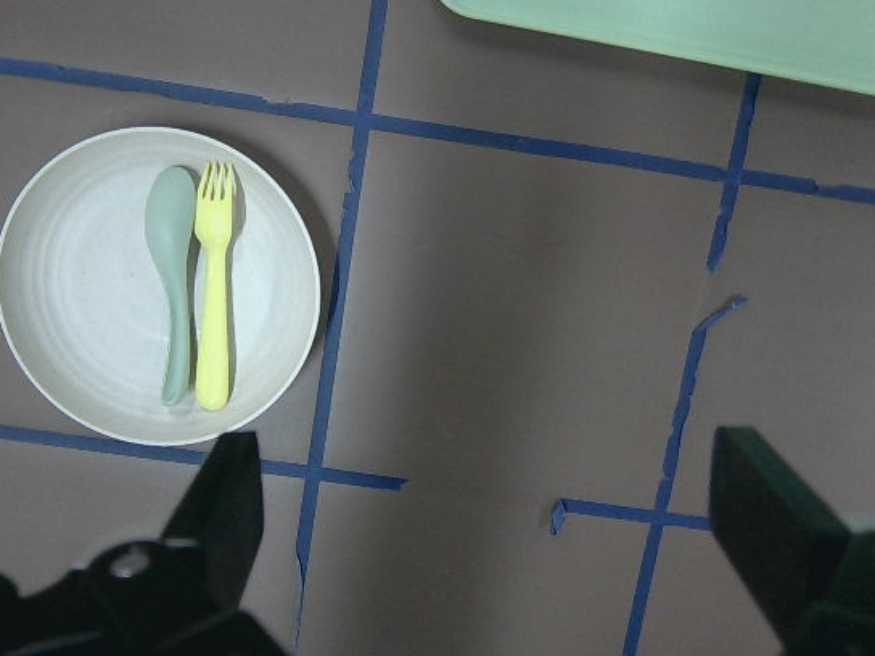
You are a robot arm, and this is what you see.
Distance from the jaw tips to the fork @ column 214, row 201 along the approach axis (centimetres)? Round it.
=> 31 centimetres
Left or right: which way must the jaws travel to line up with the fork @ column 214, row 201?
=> left
